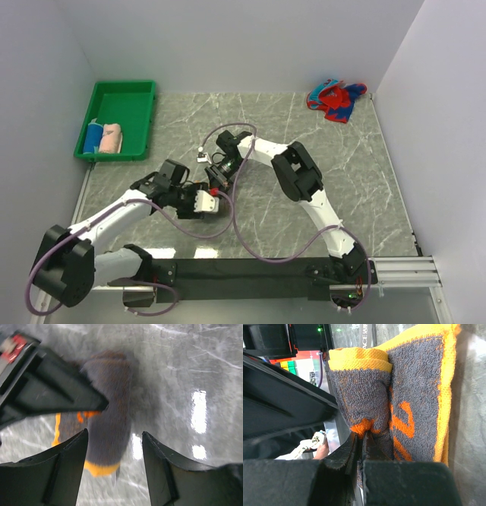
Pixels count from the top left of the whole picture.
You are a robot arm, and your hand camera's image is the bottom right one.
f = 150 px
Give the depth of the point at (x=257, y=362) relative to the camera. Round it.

10 cm or so.

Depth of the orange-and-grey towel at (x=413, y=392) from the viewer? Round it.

Its depth is about 10 cm.

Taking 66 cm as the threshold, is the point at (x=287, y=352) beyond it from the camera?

no

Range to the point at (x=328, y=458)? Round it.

8 cm, roughly.

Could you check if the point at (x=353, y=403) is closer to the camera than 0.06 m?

no

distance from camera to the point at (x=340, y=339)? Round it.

About 25 cm from the camera.

